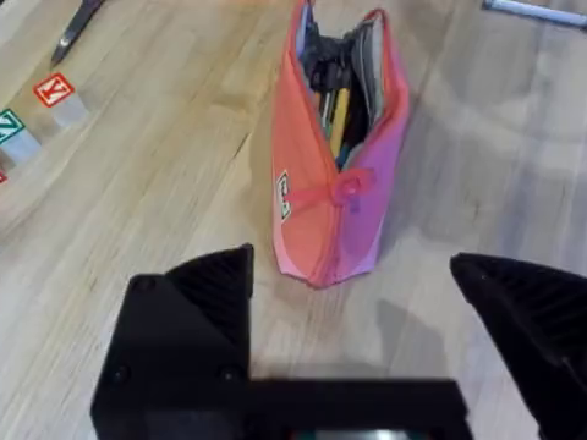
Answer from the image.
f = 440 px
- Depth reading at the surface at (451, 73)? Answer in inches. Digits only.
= 17.7
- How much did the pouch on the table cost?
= The photo can't show what it cost.
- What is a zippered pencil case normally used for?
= It is used for storing and carrying pens, pencils and other small stationery.
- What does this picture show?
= An open pink and coral zippered pouch holding pens or similar items stands on a light wooden surface, with lettered tiles at the left and black gripper parts in the foreground.
